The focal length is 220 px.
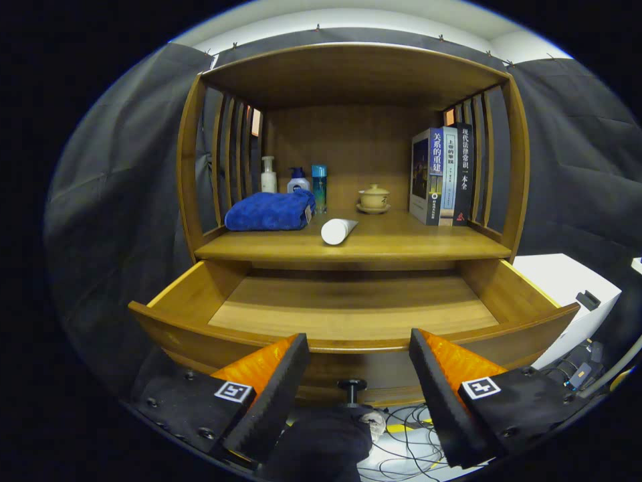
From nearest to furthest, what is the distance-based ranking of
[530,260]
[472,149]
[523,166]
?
[523,166] < [472,149] < [530,260]

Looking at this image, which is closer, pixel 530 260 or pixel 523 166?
pixel 523 166

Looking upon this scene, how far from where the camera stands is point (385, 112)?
1.801 ft

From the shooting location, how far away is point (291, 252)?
346 mm

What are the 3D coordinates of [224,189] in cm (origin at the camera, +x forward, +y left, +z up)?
(47.7, 23.6, 14.1)

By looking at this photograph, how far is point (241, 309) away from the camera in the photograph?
393 millimetres

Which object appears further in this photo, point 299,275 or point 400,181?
point 400,181

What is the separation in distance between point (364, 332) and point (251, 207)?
14.92 inches

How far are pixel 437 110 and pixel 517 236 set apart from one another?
0.53 metres

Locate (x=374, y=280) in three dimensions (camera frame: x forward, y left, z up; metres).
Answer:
(0.479, -0.119, -0.102)

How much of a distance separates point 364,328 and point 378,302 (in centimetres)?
8.4

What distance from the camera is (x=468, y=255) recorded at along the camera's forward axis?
295mm

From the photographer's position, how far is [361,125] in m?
0.58

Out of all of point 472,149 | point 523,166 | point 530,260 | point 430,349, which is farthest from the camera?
point 530,260

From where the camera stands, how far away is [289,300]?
42.0 centimetres

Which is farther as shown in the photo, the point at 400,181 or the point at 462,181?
the point at 400,181

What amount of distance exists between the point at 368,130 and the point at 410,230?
39.9cm

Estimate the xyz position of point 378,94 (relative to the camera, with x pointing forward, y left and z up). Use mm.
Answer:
(462, -132, 469)

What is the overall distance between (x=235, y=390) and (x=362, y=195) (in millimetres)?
576

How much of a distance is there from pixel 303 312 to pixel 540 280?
26.33 inches

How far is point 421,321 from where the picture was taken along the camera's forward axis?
324mm

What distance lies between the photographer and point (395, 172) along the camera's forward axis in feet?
2.04

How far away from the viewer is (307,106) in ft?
1.88
